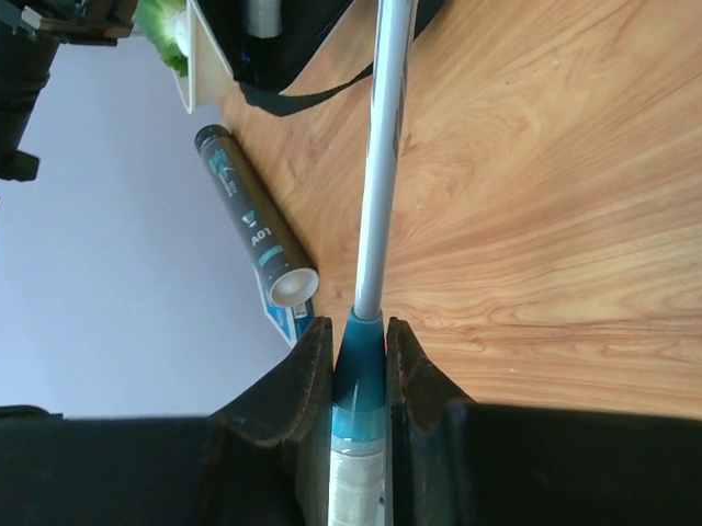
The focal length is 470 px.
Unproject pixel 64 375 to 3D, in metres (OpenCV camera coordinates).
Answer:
(-0.487, 0.191, 0.802)

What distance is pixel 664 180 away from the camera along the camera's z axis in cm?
17.4

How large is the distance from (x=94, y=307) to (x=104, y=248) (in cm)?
10.6

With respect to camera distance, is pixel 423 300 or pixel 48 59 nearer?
pixel 48 59

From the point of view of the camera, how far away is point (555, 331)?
0.816 ft

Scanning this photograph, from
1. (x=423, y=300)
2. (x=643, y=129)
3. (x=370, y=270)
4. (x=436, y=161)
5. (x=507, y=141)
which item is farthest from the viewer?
(x=423, y=300)

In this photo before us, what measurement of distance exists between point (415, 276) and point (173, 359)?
0.63 meters

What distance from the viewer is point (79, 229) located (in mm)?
838

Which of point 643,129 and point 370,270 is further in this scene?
point 643,129

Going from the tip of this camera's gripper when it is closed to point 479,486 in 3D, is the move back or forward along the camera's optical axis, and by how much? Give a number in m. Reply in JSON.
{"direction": "back", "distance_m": 0.116}

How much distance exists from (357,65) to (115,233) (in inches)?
26.16

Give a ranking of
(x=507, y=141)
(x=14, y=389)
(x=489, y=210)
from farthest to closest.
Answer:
(x=14, y=389) → (x=489, y=210) → (x=507, y=141)

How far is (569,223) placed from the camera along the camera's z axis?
0.22 metres

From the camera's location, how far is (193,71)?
1.884 ft

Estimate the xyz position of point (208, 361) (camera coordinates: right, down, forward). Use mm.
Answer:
(-263, 182, 878)

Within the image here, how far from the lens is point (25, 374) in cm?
78.5

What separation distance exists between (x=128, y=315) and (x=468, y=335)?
706mm

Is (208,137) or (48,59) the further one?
(208,137)

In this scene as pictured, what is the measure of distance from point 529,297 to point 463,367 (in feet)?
0.35

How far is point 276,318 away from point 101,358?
0.32 meters

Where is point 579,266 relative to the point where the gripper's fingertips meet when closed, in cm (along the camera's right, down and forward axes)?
(11.2, -1.5, 7.2)

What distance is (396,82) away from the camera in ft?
0.30

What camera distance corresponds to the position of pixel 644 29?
0.538 ft

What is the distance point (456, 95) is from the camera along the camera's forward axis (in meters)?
0.27

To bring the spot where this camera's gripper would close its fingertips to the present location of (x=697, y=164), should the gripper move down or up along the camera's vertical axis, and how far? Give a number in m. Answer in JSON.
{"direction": "up", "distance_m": 0.052}

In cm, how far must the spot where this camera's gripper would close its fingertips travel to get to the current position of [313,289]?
47.6

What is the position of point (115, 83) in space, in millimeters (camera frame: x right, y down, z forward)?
(-444, -339, 889)
